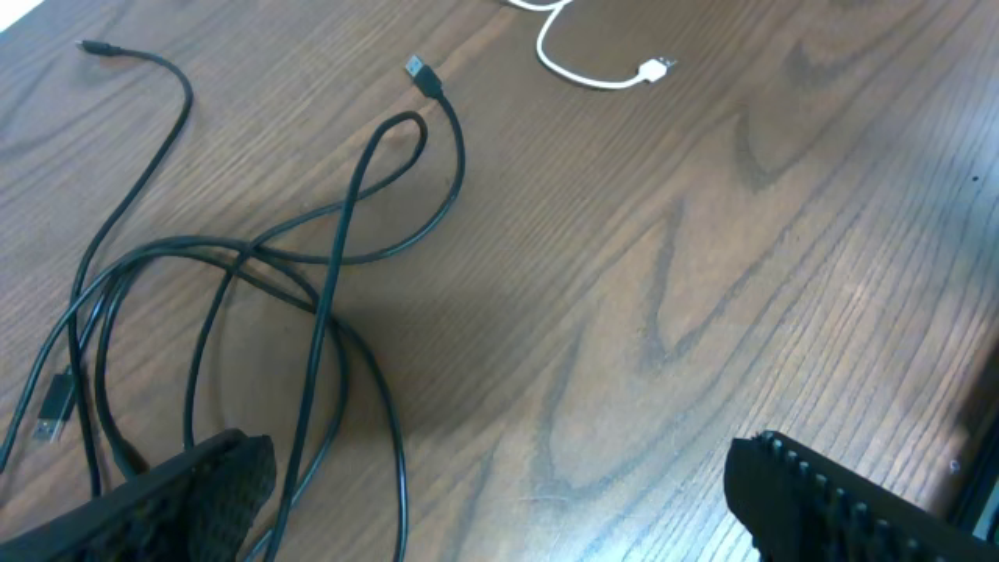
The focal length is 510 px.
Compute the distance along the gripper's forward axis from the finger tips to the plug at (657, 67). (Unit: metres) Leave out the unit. 0.324
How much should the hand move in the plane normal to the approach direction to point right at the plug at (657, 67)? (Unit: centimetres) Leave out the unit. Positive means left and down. -11.1, -5.1
